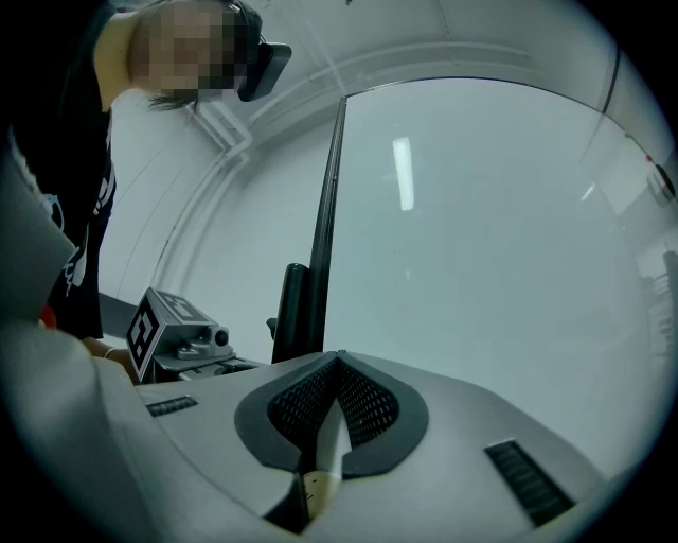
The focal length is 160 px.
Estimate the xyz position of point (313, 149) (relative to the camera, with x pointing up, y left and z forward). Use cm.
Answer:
(109.7, 24.2, 125.1)

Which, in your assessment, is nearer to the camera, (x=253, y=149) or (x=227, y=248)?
(x=227, y=248)

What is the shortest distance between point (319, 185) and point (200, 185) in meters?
1.11

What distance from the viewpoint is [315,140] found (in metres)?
1.32

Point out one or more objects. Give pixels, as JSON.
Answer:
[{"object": "upright whiteboard", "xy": [477, 234]}]

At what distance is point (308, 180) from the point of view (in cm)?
103.8

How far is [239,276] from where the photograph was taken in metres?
0.93

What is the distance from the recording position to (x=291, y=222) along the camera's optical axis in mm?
922

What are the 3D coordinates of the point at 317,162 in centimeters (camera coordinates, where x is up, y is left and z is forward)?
(82.5, 17.3, 110.2)

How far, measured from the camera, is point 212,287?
1.00 m

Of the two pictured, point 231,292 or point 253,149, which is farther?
point 253,149

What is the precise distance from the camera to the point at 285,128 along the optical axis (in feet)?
4.73

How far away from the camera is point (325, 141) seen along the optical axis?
1.23 m

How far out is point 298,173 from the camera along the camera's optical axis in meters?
1.14

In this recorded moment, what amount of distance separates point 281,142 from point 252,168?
510mm

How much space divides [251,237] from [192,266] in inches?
23.25

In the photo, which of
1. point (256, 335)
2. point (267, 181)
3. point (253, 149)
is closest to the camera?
point (256, 335)

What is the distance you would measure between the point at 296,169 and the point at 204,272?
1.14 meters
